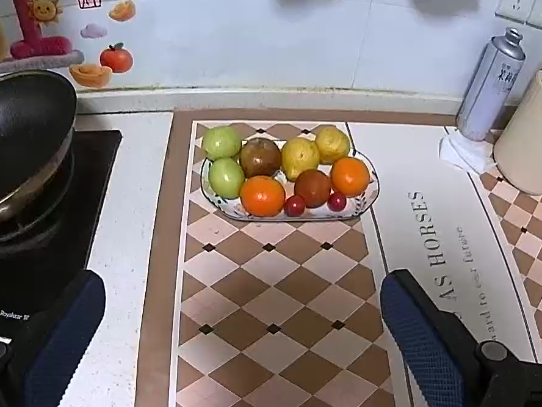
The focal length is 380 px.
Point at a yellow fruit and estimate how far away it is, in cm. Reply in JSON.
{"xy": [300, 156], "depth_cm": 55.7}
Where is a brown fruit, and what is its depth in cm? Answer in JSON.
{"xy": [314, 186], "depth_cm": 52.4}
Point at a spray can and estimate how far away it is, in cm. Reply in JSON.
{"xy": [504, 56], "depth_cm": 54.0}
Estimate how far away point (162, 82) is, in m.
0.688
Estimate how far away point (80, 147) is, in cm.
64.2
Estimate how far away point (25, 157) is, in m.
0.547
